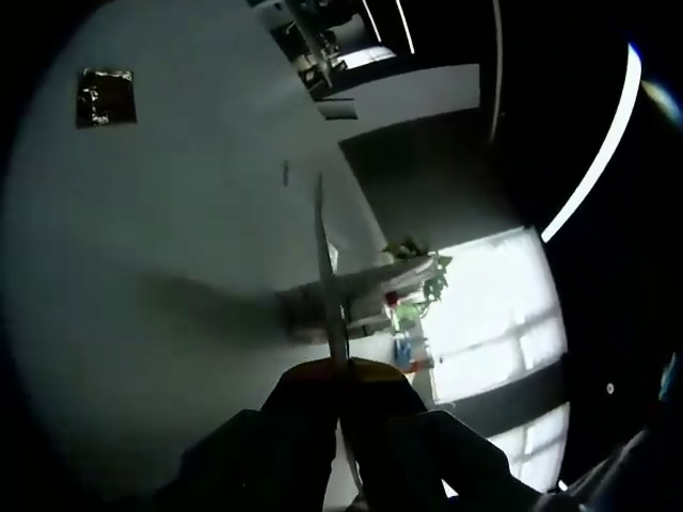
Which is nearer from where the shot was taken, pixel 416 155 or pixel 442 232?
pixel 442 232

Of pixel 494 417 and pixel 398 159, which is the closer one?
pixel 494 417

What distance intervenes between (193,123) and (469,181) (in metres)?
3.139

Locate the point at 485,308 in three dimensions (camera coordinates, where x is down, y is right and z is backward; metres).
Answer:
(0.590, 1.554, -2.143)

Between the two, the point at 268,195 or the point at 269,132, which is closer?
the point at 268,195

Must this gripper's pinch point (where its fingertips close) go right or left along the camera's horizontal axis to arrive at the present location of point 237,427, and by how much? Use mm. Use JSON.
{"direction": "left", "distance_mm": 31}

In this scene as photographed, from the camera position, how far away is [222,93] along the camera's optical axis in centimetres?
21.6

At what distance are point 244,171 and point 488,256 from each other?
273.9 cm

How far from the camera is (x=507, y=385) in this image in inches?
67.86

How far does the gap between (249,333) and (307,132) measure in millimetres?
555

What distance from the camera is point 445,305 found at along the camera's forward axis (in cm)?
231.5

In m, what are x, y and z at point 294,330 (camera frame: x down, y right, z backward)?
(0.094, -0.066, -0.271)

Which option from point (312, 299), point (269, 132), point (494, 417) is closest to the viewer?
point (312, 299)

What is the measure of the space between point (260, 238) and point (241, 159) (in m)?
0.107

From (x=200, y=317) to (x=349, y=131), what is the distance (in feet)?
9.644

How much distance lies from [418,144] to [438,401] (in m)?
3.327

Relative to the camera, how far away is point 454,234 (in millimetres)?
2476

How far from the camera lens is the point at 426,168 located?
281.1cm

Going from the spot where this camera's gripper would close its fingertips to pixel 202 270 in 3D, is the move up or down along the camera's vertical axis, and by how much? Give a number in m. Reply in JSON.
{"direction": "up", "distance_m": 0.039}

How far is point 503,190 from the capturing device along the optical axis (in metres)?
2.411

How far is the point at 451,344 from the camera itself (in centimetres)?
215.0

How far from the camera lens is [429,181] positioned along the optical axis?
2.744m

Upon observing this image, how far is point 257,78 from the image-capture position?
321 millimetres

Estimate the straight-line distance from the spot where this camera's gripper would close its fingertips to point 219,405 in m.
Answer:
0.119

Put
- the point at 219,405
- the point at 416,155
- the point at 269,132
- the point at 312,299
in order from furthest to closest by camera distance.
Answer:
the point at 416,155 → the point at 269,132 → the point at 312,299 → the point at 219,405

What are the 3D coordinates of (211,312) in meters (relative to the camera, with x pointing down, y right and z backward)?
(0.046, -0.111, -0.159)

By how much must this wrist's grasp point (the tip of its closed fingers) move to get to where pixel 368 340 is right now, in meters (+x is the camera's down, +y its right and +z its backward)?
(0.182, 0.065, -0.466)
